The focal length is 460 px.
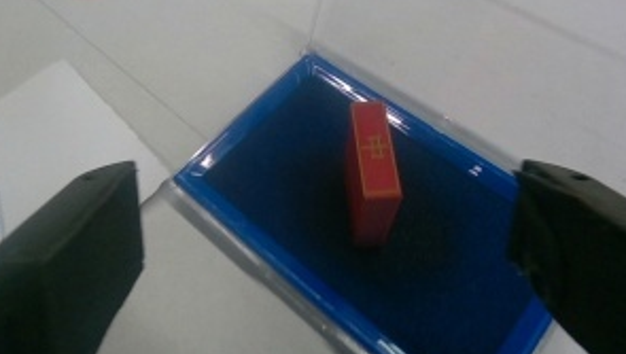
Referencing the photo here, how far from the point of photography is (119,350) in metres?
0.163

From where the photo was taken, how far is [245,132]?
0.186 meters

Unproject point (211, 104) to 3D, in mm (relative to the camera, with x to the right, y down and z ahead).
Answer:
(-48, -34, 213)

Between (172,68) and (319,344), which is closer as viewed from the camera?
(319,344)

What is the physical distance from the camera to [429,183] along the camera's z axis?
0.574 feet

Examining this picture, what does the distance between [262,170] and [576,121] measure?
136mm

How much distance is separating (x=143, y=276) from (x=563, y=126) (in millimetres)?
184

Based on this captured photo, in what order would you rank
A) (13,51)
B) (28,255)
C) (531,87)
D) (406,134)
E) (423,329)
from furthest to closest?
(13,51)
(531,87)
(406,134)
(423,329)
(28,255)

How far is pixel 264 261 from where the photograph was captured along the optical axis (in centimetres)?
16.3

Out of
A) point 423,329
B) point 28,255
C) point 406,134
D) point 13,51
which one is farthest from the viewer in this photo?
point 13,51

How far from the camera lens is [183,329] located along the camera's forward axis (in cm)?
16.7

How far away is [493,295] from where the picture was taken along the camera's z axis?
0.156 m

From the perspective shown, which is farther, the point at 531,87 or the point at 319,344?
the point at 531,87

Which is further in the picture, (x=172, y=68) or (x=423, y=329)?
(x=172, y=68)

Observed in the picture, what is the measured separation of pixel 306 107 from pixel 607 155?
0.409 feet

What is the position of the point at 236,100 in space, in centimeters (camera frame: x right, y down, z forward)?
(-3.6, -3.6, 21.3)

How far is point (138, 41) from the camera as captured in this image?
9.17 inches

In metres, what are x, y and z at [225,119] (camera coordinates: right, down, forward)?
(-0.040, -0.026, 0.209)

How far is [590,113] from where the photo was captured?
20.5 centimetres

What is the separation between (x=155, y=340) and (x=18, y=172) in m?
0.102

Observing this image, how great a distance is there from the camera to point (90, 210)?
0.247 ft

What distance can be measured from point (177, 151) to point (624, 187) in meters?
0.184

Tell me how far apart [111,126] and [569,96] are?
0.678 ft
